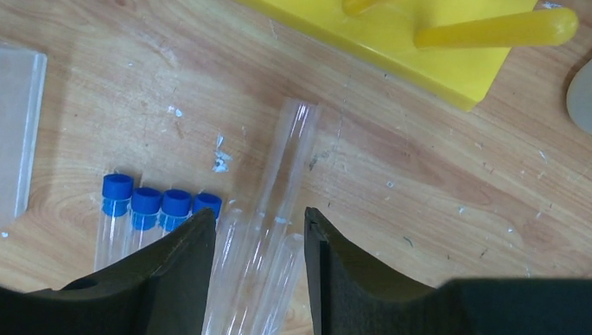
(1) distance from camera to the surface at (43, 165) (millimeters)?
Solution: 162 mm
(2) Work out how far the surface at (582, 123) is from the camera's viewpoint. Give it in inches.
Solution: 6.5 in
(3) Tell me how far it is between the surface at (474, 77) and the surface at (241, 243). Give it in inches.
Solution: 5.0 in
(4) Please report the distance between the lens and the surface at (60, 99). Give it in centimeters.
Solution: 15.6 cm
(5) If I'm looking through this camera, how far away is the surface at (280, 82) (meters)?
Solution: 0.163 m
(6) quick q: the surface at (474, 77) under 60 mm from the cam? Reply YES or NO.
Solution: NO
